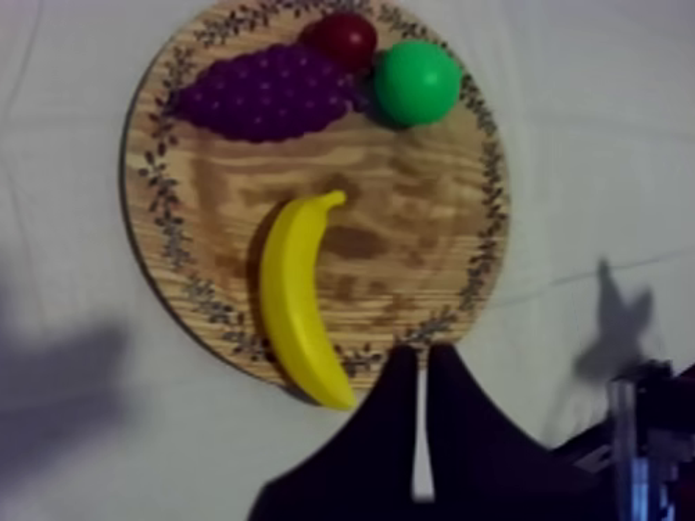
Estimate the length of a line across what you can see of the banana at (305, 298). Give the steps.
True size ≈ 13.2 cm
Endpoints: (300, 199), (310, 395)
Apparent size = √((310 − 300)² + (395 − 199)²) = 196 px
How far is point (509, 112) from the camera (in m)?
0.521
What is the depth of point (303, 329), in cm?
32.8
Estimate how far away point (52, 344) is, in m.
0.280
